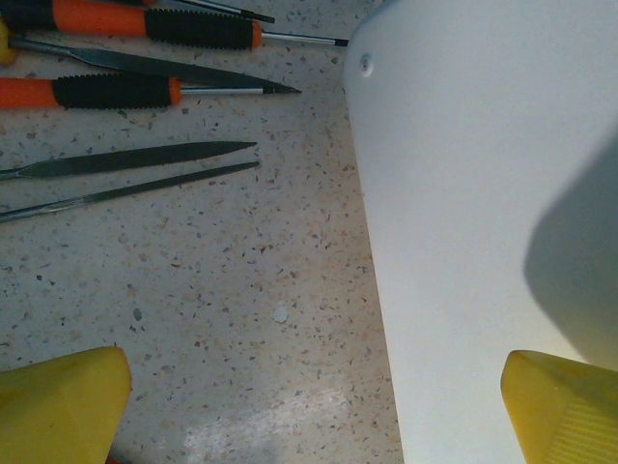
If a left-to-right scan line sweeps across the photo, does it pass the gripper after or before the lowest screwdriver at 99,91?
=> after
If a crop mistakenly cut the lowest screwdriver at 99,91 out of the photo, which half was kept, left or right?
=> right
